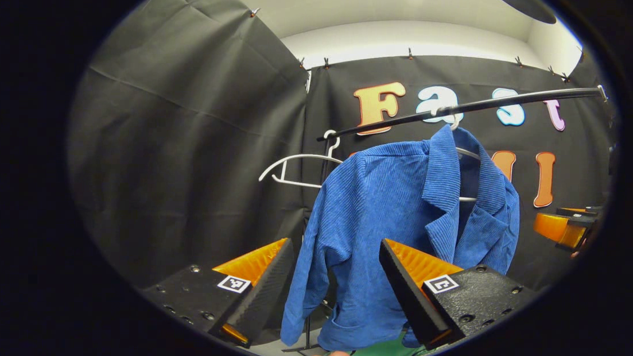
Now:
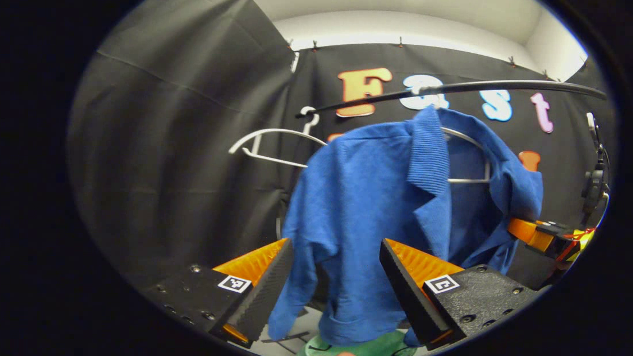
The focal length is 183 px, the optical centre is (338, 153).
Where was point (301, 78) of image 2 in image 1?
[317, 97]
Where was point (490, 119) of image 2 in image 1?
[504, 125]
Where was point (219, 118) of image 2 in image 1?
[241, 142]
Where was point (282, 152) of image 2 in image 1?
[303, 172]
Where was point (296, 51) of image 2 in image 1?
[309, 70]
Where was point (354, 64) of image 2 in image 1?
[367, 79]
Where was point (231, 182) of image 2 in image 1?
[257, 204]
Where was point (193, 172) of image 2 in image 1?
[219, 196]
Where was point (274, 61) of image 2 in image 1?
[288, 81]
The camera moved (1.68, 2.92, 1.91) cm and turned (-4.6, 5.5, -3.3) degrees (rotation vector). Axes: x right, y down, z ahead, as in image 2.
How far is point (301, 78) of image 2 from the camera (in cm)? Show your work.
Match in image 1: (317, 97)
Lens distortion: too large to triangulate
Depth by eye ≈ 106.4 cm
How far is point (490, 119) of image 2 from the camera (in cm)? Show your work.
Match in image 1: (504, 125)
Lens distortion: too large to triangulate
Depth by eye ≈ 62.2 cm
